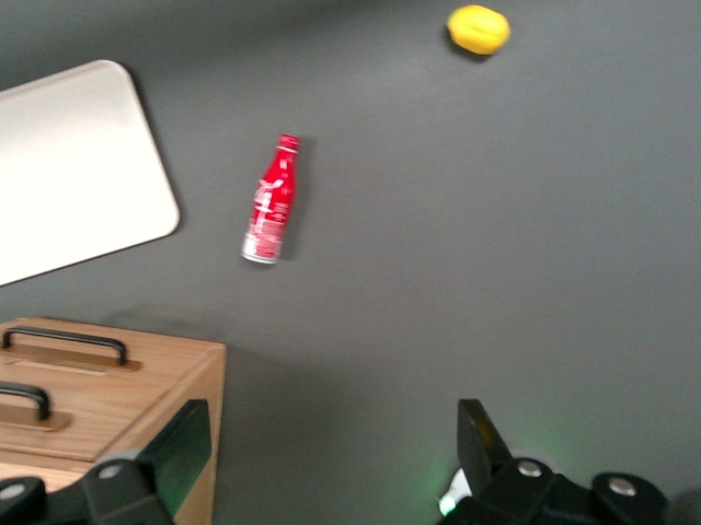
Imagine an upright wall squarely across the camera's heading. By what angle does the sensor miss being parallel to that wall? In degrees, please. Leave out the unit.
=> 81
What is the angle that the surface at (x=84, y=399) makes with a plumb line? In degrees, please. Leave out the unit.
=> 1
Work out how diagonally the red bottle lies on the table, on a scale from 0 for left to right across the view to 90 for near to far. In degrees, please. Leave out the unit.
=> 74
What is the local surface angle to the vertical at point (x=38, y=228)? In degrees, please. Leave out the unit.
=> 88
